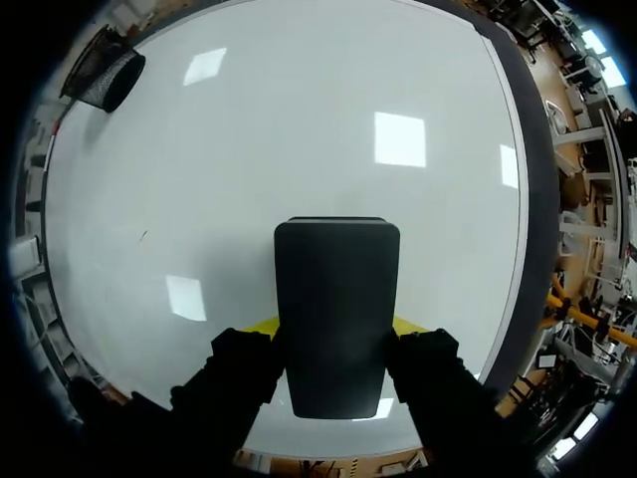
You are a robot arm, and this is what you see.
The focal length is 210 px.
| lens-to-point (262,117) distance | 4.6 in. |
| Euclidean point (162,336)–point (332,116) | 9.4 in. |
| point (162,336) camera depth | 5.4 in. |
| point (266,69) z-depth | 4.4 in. |
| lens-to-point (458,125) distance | 4.8 in. |
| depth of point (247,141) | 4.7 in. |
